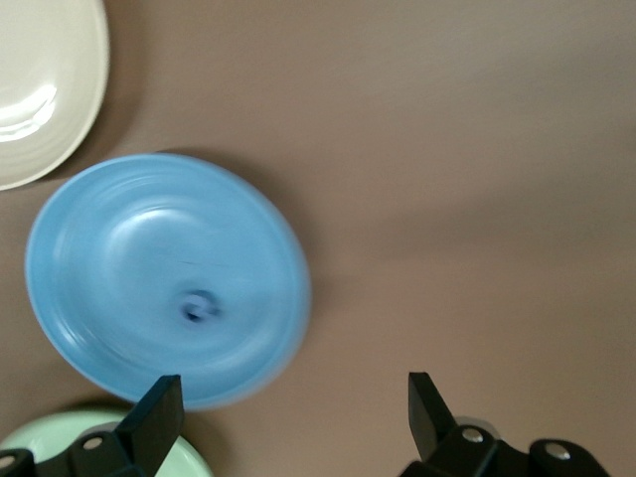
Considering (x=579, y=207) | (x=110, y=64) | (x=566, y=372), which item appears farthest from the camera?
(x=566, y=372)

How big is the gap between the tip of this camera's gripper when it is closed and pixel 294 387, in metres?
0.181

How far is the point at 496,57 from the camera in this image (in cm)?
25.5

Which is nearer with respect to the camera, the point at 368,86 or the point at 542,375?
the point at 368,86

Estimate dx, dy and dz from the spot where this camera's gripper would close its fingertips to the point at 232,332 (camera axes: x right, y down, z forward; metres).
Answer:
(-0.060, 0.014, 0.144)

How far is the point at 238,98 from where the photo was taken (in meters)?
0.262

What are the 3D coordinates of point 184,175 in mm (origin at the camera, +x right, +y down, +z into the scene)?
(-93, -44, 263)

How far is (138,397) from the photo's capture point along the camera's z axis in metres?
0.307

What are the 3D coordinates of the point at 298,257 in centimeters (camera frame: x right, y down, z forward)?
(-1.5, 1.3, 27.2)

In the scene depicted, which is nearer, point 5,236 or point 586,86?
point 586,86

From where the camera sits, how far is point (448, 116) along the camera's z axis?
26.6 cm

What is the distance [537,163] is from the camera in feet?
0.907

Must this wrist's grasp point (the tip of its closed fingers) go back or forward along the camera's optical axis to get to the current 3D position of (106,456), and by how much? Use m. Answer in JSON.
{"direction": "back", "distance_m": 0.066}

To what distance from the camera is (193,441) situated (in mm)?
349

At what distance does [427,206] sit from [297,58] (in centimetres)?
13.8

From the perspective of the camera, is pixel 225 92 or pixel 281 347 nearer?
pixel 225 92

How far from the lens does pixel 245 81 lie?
0.849 ft

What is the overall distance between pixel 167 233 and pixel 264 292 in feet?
0.279

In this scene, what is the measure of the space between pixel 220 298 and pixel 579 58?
306 millimetres

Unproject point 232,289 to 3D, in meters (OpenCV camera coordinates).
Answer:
(-0.068, 0.038, 0.297)

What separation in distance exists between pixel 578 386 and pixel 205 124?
377mm

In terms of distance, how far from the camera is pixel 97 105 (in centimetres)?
23.9

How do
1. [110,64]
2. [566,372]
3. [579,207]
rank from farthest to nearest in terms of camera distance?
[566,372] > [579,207] > [110,64]

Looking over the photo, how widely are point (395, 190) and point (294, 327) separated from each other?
12.6 centimetres

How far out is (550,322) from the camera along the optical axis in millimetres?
315

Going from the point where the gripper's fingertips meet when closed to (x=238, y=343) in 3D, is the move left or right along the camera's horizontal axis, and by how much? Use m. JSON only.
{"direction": "left", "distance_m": 0.055}

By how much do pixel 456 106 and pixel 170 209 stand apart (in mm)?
215
